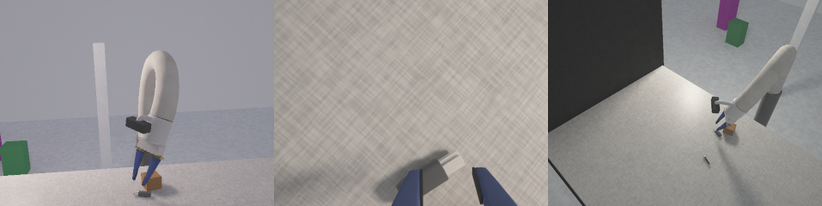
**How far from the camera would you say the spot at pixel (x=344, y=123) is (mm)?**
about 208 mm

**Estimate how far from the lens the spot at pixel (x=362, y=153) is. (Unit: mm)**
about 209 mm

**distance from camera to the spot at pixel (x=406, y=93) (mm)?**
about 213 mm

